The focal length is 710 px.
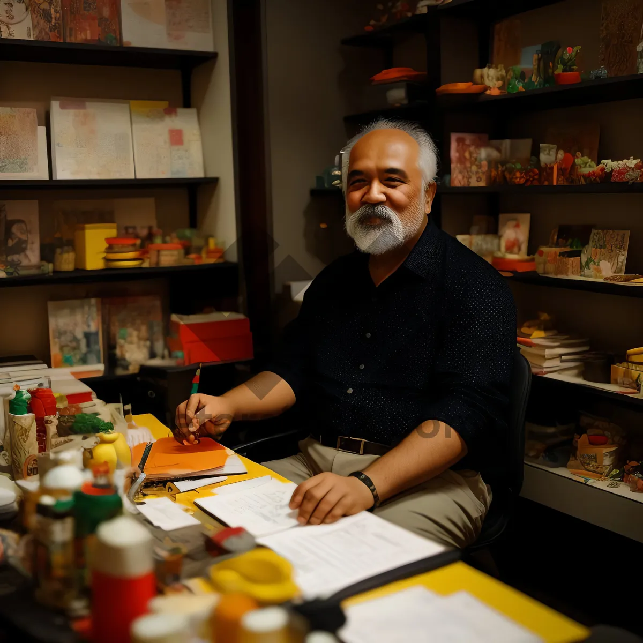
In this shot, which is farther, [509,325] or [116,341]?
[116,341]

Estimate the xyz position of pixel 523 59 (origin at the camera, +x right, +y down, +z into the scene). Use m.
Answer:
(0.82, -1.07, 2.90)

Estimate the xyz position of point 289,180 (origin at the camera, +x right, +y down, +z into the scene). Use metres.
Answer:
(-0.17, -0.72, 3.63)

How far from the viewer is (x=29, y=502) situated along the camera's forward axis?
3.85ft

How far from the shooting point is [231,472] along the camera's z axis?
175 centimetres

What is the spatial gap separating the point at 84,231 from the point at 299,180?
1.12 metres

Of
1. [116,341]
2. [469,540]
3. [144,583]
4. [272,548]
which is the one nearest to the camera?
[144,583]

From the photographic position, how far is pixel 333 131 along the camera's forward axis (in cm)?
374

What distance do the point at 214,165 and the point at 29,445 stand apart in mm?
2025

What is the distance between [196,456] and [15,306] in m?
1.83

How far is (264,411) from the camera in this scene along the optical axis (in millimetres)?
2271

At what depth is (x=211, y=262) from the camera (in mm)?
3379

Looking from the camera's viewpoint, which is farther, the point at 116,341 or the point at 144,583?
the point at 116,341

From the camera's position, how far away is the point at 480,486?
2.00 m

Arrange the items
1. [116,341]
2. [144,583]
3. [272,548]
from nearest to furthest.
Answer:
[144,583] → [272,548] → [116,341]

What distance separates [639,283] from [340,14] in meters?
2.10

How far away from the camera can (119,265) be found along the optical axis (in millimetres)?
3188

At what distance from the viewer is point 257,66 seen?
328 centimetres

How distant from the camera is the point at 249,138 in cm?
345

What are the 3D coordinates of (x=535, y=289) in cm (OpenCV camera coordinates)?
(98, -15, 327)

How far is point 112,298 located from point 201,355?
50cm

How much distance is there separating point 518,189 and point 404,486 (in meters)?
1.53

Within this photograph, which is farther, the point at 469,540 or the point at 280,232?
the point at 280,232
